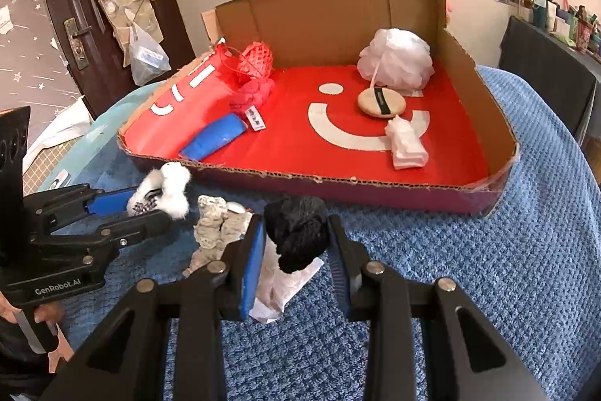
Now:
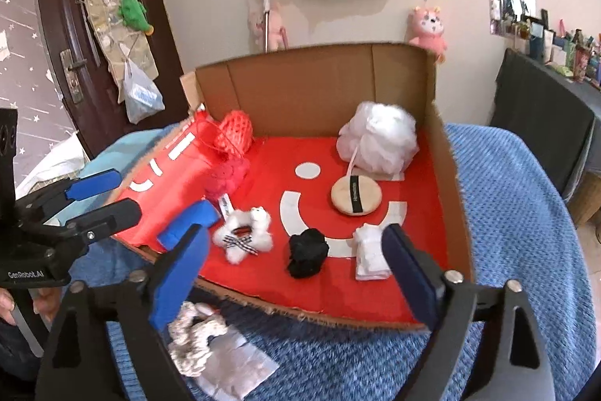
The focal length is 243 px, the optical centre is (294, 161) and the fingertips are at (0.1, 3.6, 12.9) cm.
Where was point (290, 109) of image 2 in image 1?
[310, 39]
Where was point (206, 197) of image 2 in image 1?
[232, 111]
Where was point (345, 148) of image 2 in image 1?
[366, 67]
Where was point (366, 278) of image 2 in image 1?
[404, 165]
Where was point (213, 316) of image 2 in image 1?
[247, 212]
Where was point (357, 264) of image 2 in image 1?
[393, 152]
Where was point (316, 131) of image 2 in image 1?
[335, 60]
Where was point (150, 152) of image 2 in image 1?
[171, 79]
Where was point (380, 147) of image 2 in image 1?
[400, 62]
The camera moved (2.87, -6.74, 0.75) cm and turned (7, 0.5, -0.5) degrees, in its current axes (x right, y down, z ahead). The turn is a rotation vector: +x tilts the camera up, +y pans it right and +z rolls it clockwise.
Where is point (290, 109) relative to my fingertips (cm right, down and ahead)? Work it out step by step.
In image 1: (310, 39)
Lens distortion: too large to triangulate
Depth ≈ 34.7 cm
Right of the camera = (x - centre x) * depth / focal length = (290 - 294) * 34.7 / 243 = -0.6 cm
Down from the camera = (y - centre y) * depth / focal length = (109 - 161) * 34.7 / 243 = -7.4 cm
Offset = (right, down, depth) - fingertips = (-0.6, -7.4, 34.7) - (0.1, 3.6, 12.9) = (-0.7, -11.0, 21.8) cm
Would closing now pinch that exact spot? no
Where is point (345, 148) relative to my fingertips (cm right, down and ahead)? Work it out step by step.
In image 1: (366, 67)
Lens distortion: too large to triangulate
Depth ≈ 28.6 cm
Right of the camera ≈ 6.2 cm
Down from the camera ≈ -1.5 cm
Offset = (right, down, depth) - fingertips = (6.2, -1.5, 28.6) - (0.1, 3.6, 12.9) = (6.1, -5.1, 15.7) cm
Would closing now pinch that exact spot? no
